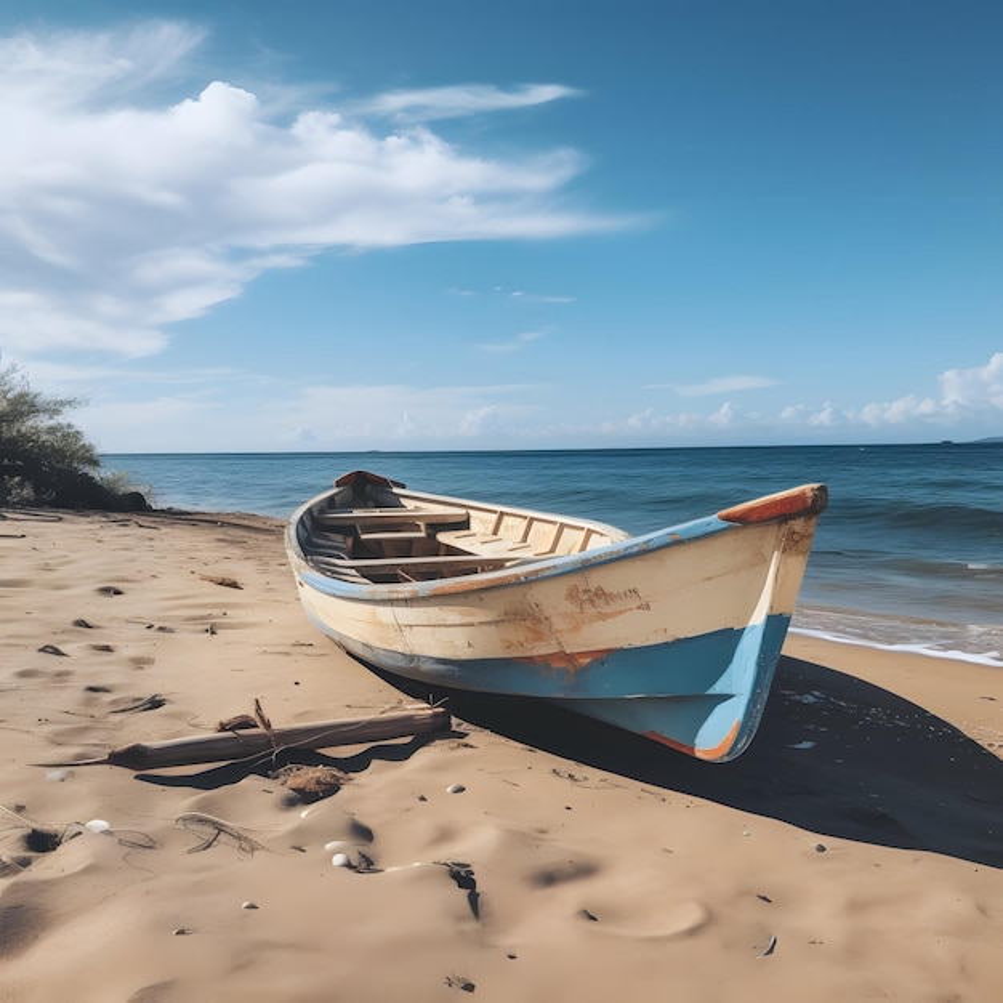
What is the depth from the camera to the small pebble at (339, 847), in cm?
275.4
